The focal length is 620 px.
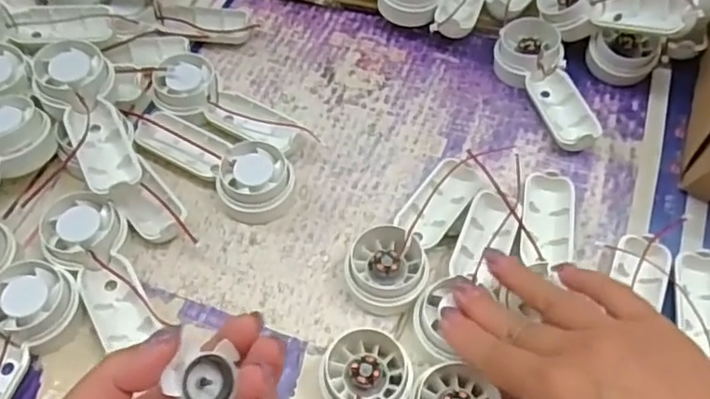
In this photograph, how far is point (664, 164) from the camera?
1.338ft

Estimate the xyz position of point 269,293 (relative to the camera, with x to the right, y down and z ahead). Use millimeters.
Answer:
(-50, 55, 365)

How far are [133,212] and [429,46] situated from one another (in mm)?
248

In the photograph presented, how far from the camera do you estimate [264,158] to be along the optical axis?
1.270 feet

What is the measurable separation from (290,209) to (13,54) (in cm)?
20.7

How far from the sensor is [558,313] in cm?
29.1

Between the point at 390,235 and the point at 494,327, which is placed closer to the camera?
the point at 494,327

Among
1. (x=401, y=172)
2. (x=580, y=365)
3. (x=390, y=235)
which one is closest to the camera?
(x=580, y=365)

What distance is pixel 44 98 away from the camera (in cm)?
38.6

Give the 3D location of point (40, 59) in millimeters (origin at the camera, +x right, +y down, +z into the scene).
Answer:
(-193, -86, 382)

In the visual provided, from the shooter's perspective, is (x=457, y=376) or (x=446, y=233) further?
(x=446, y=233)

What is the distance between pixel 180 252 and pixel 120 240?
0.035m

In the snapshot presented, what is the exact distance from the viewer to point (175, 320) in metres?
0.352

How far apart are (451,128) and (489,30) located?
10.0cm

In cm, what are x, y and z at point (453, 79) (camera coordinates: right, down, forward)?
(7.3, -8.8, 46.0)

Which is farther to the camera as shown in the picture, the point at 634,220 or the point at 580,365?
the point at 634,220

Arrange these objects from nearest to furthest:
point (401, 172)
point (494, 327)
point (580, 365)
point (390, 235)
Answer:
point (580, 365)
point (494, 327)
point (390, 235)
point (401, 172)

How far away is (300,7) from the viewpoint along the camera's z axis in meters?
0.500

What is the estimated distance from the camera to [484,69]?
46.6 cm

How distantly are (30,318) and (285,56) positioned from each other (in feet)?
0.829

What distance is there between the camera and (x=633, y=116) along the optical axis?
430 millimetres

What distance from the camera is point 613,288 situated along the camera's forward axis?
292 mm

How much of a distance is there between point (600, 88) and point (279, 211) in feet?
0.811
